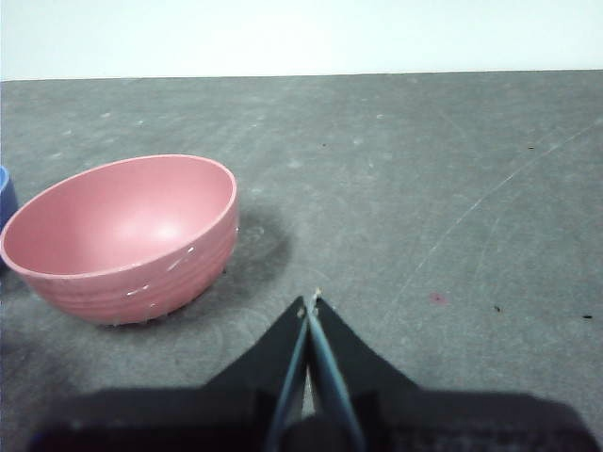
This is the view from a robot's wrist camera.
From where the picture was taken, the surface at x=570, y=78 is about 62 cm away.
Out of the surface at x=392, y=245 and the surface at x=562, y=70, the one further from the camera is the surface at x=562, y=70.
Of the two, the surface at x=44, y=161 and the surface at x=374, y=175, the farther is the surface at x=44, y=161.
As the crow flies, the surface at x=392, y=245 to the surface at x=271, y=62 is 54 cm.
